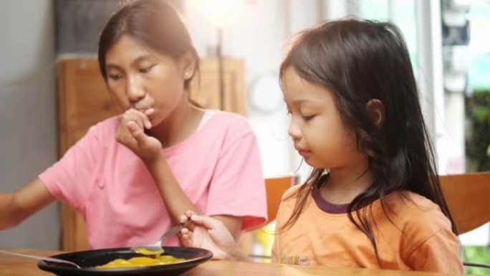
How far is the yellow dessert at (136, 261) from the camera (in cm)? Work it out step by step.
Edges: (95, 266), (184, 258)
Actual span ≈ 12.0 cm
Span in pixels = √((184 − 95)² + (266 − 258)²) = 89 px
Focal length ≈ 1130 px
Depth = focal length × actual span / span in pixels = 1130 × 12.0 / 89 = 152.4 cm
